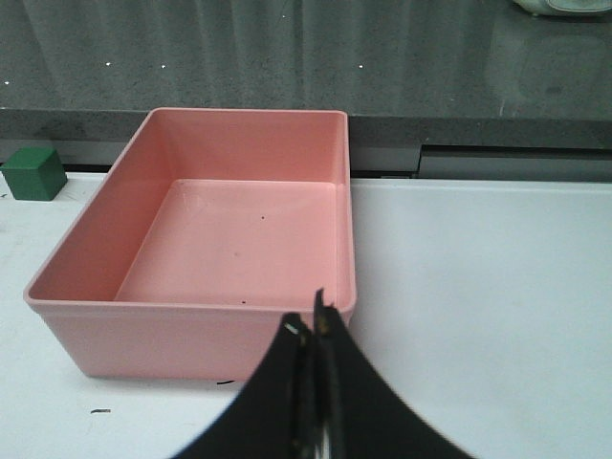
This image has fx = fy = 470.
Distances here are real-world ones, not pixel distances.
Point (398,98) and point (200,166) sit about 277 mm from each other.
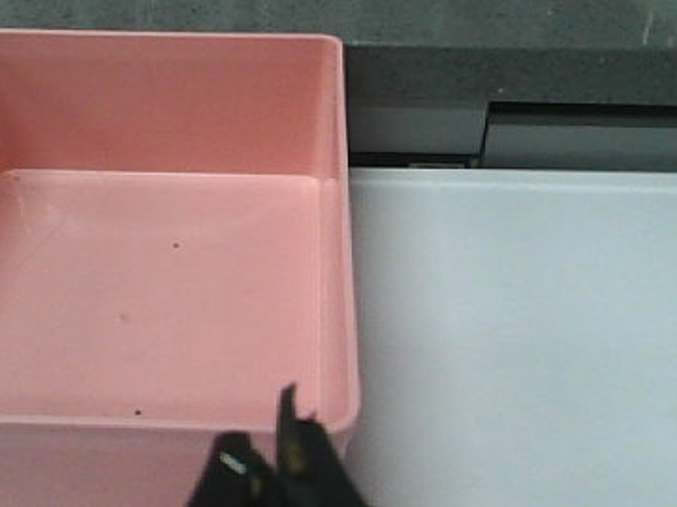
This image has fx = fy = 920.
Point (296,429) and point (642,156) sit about 595 mm from each other.
